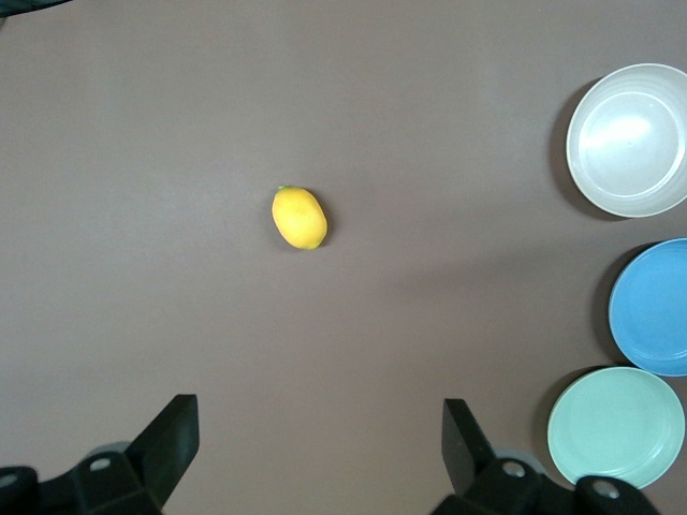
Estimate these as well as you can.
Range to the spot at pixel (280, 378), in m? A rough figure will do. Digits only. 0.61
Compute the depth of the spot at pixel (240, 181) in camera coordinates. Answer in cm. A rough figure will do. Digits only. 58
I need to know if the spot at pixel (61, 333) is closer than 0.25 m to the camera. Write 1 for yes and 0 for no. 0
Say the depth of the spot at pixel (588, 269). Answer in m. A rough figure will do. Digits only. 0.59
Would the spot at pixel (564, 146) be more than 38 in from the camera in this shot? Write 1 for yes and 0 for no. 0
